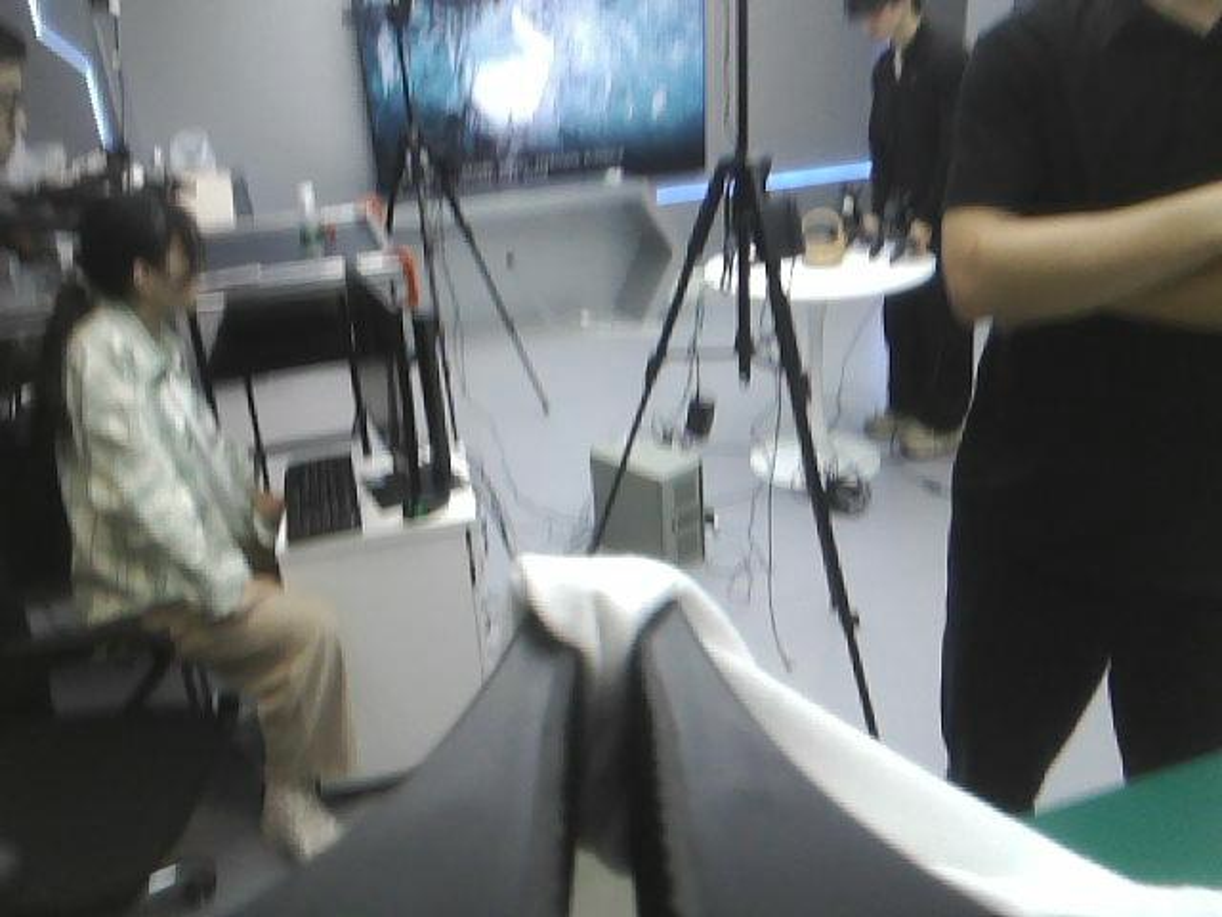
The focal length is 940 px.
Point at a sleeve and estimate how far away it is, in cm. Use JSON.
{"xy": [138, 486], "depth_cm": 146.9}
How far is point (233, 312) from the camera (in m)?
1.845
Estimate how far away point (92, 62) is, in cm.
304.0
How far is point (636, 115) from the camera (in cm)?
361.7
